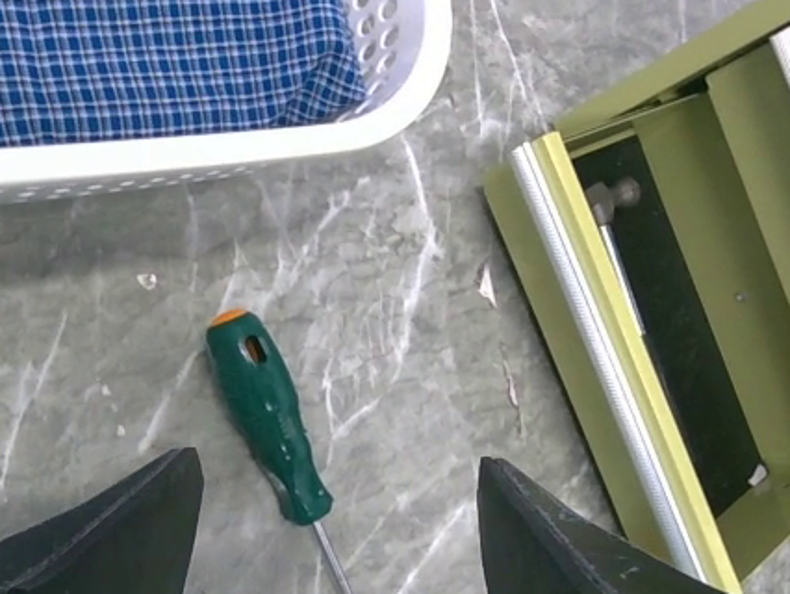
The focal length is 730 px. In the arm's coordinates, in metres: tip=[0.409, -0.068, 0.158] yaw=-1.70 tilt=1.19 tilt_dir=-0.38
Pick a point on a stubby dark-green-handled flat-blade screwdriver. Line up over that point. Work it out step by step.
Stubby dark-green-handled flat-blade screwdriver: pixel (251, 372)
Spot straight below the gripper: (146, 509)
Offset right in the image ≈ 0.029 m
Offset up in the image ≈ 0.051 m
Image right, in the arm's axes = (cos(yaw), sin(yaw)) = (cos(-1.70), sin(-1.70)) = (-0.129, -0.992)
Image up, in the arm's axes = (-sin(yaw), cos(yaw)) = (0.992, -0.129)
Move = offset right × image right + offset up × image up = 0.029 × (-0.129, -0.992) + 0.051 × (0.992, -0.129) = (0.047, -0.035) m
Goal = tip + move = (0.409, -0.068) + (0.047, -0.035) = (0.456, -0.103) m
Distance to move = √(0.047² + (-0.035)²) = 0.059 m
Already lined up (within 0.02 m)? 0.059 ≥ 0.02, so no
